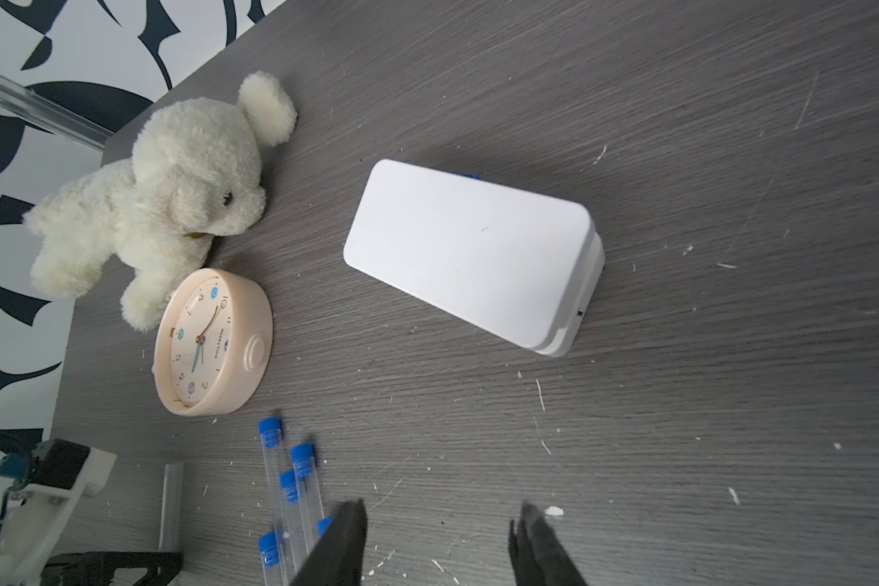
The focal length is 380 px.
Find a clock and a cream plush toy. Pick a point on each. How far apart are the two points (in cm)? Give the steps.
Clock: at (213, 340), depth ≈ 33.4 cm
Cream plush toy: at (148, 210), depth ≈ 29.7 cm
Gap in the image plane ≈ 10.2 cm
Depth gap = 33.4 − 29.7 = 3.7 cm
Total distance = √(gap in the image plane² + depth gap²) = √(10.2² + 3.7²) = 10.9 cm
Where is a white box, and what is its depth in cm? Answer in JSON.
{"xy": [494, 250], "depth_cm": 18.9}
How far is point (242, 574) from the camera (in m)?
0.306
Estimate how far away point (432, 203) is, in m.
0.211
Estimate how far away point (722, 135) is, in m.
0.196
